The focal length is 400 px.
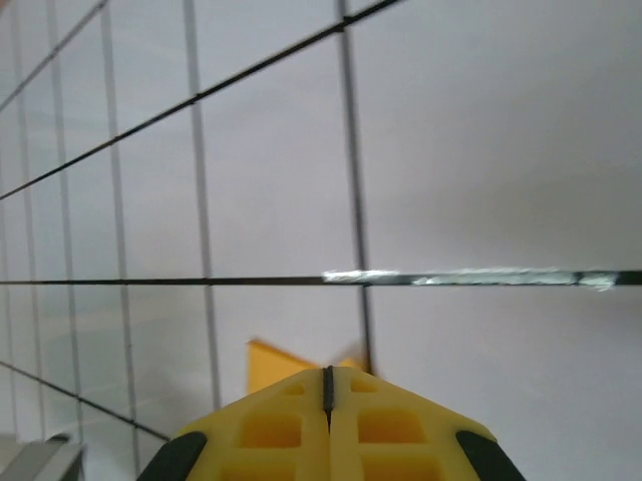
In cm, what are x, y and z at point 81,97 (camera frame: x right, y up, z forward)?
(-18.9, 11.6, 31.0)

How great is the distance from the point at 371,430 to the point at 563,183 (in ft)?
0.286

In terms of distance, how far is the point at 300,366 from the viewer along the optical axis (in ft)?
0.574

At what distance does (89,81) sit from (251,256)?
0.724 feet

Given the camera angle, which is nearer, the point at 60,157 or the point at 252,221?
the point at 252,221

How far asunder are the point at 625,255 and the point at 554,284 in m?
0.018

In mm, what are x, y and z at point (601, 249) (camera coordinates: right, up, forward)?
(75, -1, 105)

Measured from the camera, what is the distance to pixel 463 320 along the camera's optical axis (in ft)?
0.424

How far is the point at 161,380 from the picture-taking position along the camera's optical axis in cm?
25.0

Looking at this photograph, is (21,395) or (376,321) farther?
(21,395)

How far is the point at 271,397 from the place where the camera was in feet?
0.247

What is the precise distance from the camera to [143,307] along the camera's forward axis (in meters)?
0.260

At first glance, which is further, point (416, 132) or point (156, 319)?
point (156, 319)

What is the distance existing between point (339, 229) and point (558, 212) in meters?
0.076

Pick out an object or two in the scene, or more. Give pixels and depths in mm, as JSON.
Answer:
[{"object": "sheet", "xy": [273, 362], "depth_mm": 185}]

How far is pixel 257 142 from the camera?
186 mm

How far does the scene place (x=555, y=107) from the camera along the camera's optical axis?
4.36 inches

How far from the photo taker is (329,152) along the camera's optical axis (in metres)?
0.161
